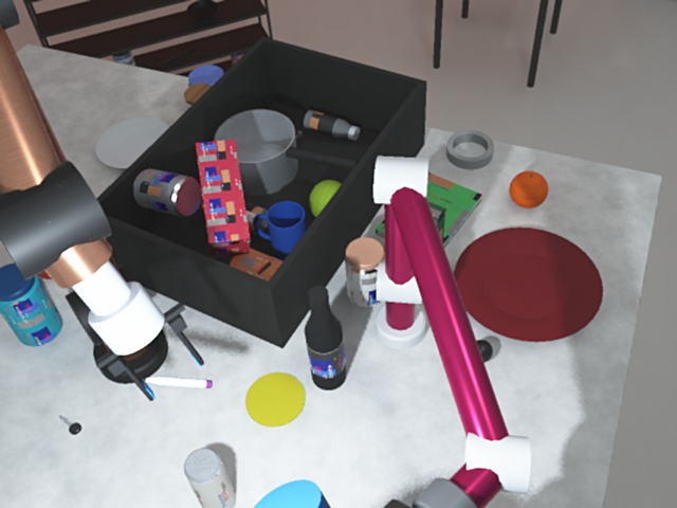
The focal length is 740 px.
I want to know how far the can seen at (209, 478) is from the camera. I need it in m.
1.0 meters

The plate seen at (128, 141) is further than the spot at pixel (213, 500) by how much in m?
0.6 meters

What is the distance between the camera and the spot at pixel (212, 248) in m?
1.3 meters

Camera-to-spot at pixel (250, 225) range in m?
1.5 meters

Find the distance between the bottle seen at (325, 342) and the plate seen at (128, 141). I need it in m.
0.8 meters

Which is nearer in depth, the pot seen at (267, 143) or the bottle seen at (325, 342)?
the bottle

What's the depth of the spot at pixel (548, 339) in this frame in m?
1.3 meters

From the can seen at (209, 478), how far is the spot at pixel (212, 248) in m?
0.4 meters

